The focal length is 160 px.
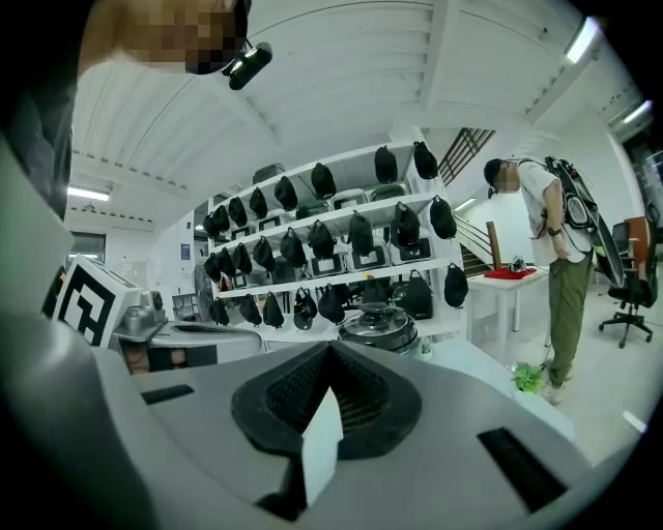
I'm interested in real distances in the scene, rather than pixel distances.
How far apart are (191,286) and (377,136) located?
5227mm

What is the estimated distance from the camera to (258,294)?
1163mm

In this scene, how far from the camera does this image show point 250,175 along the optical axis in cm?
209.4

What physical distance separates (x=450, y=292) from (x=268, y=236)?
1.255 meters

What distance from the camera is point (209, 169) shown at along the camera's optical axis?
5.819ft

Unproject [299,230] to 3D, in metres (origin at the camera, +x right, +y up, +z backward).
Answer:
(-0.220, 0.247, -1.116)

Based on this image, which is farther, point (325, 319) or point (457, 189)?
point (457, 189)

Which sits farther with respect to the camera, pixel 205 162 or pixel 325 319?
pixel 205 162

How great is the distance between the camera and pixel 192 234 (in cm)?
370.8

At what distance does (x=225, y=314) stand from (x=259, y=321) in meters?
0.406

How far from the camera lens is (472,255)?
353.5 cm

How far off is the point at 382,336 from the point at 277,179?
1.232 m

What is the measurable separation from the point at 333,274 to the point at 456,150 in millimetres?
5072

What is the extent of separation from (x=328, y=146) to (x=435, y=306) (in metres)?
2.264

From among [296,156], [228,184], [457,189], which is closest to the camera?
[296,156]

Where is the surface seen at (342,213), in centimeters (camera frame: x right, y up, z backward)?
(7.9, 32.4, -97.5)

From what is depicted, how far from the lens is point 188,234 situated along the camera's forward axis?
139.49 inches

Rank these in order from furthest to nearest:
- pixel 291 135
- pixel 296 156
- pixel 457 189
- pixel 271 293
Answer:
pixel 457 189
pixel 296 156
pixel 291 135
pixel 271 293

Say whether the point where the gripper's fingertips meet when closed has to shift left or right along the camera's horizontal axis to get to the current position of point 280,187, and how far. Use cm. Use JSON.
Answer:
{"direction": "left", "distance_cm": 34.2}

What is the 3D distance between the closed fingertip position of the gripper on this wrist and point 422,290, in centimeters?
85.1

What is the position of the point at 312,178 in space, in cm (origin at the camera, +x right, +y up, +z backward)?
(-11.7, 56.8, -96.0)

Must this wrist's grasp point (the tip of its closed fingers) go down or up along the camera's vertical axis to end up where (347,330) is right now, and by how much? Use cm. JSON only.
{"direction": "down", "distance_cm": 15.1}

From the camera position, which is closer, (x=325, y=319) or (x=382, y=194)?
(x=382, y=194)

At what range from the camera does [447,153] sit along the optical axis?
136.47 inches

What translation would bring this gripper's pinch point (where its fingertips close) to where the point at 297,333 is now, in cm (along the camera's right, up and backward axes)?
(-23.2, -46.5, -99.0)

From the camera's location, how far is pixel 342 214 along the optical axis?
0.974 meters

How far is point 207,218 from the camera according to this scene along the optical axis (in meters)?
1.197
